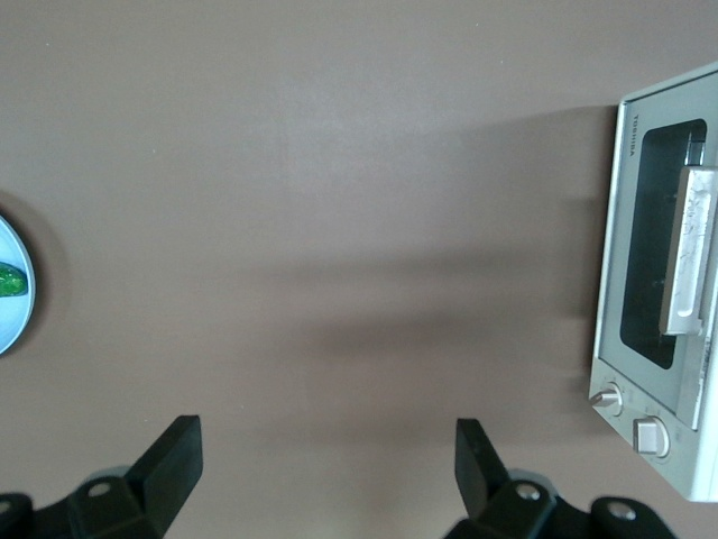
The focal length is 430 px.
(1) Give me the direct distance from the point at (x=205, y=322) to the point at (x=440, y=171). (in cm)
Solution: That's roughly 34.7 centimetres.
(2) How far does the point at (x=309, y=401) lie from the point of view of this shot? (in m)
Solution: It's 0.569 metres away.
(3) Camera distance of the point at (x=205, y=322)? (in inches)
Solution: Depth: 21.6 inches.
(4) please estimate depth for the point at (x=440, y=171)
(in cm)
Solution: It's about 51.3 centimetres away.
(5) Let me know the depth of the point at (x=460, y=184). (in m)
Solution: Roughly 0.515 metres from the viewpoint.
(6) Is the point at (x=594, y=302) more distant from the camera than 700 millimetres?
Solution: No
